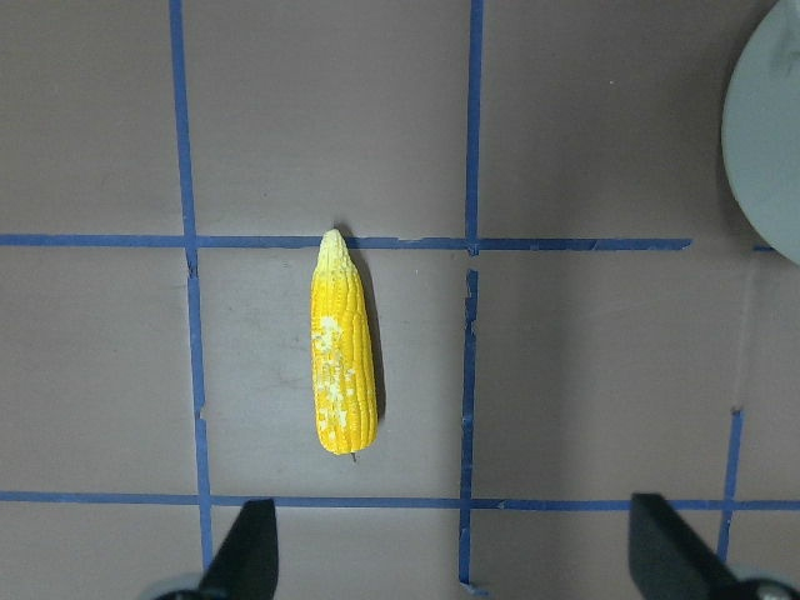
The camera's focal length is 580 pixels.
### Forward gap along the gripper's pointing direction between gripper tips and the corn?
approx. 30.1 centimetres

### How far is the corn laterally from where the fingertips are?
6.3 centimetres left

